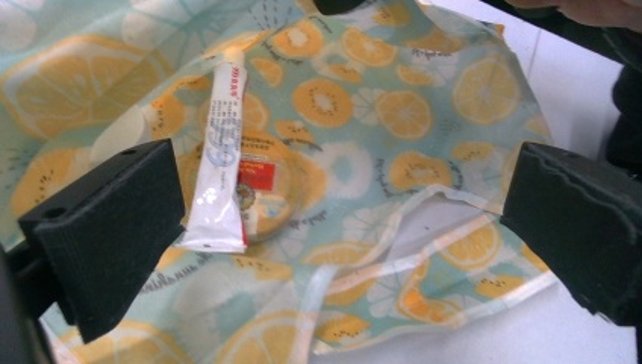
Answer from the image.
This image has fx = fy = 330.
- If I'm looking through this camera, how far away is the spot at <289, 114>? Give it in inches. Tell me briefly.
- The distance between the lens and the spot at <289, 114> is 9.7 in.
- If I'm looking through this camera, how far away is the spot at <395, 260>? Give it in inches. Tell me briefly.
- The distance between the lens and the spot at <395, 260> is 8.2 in.
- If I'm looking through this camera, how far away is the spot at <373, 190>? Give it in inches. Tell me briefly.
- The distance between the lens and the spot at <373, 190> is 9.0 in.
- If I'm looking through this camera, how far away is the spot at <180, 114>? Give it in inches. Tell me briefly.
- The distance between the lens and the spot at <180, 114> is 7.4 in.
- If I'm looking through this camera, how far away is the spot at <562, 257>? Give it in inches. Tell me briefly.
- The distance between the lens and the spot at <562, 257> is 2.9 in.
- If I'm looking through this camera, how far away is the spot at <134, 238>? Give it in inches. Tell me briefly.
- The distance between the lens and the spot at <134, 238> is 2.7 in.
